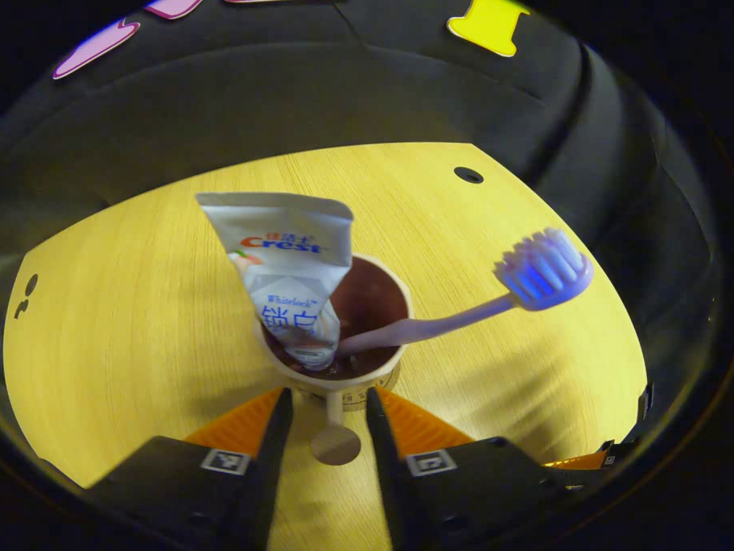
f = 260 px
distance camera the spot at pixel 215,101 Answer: 20.0 cm
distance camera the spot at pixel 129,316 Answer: 18.4 cm
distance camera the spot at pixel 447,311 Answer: 24.1 cm
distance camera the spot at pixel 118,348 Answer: 16.1 cm
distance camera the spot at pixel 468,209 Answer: 33.8 cm
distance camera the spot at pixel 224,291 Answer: 22.3 cm
